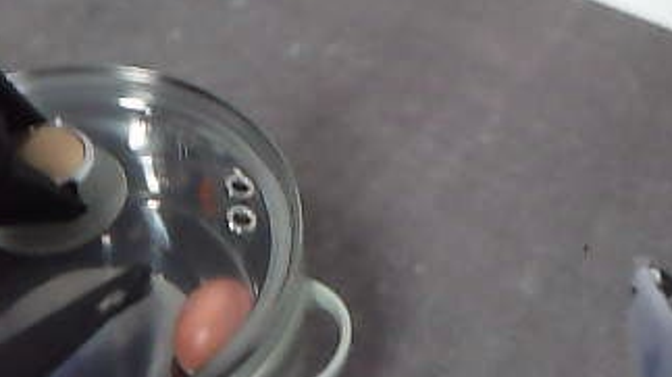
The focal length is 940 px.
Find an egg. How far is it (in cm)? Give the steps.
Location: (213, 313)
Edges: (177, 359), (238, 282)
Apparent size = sqrt((238 - 177)^2 + (359 - 282)^2) = 98 px
Real size ≈ 5.2 cm
Depth = focal length * real size / apparent size = 940 * 5.2 / 98 = 49.9 cm
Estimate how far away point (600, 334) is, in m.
0.631
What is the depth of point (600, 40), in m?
0.855
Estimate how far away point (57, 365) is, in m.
0.095
